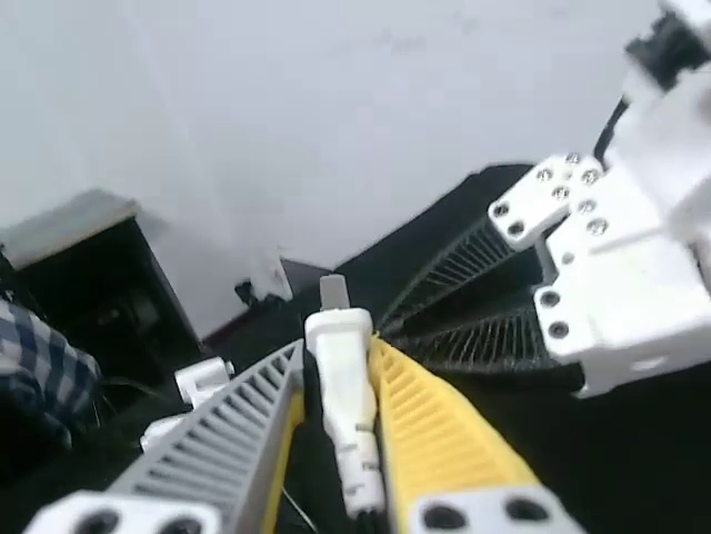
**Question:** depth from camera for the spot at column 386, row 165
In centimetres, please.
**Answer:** Around 106.7 cm

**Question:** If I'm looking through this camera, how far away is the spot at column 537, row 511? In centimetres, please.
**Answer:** Around 7.5 cm

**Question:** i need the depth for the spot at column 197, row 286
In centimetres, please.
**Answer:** Around 173.2 cm

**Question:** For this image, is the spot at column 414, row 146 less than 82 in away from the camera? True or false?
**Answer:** True

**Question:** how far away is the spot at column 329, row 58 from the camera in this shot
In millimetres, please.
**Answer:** Around 1039 mm

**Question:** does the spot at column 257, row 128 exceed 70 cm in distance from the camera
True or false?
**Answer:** True

